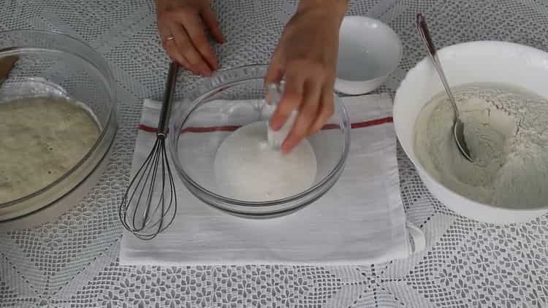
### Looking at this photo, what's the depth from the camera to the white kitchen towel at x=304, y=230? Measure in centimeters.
72.5 cm.

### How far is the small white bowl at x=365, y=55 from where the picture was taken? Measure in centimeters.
87.1 cm.

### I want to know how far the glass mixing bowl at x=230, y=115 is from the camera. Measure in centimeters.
82.7 cm.

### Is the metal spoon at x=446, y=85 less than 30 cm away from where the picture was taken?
No.

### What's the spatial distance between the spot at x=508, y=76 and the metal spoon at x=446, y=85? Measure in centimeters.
10.0 cm.

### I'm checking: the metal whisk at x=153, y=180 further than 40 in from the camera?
No.

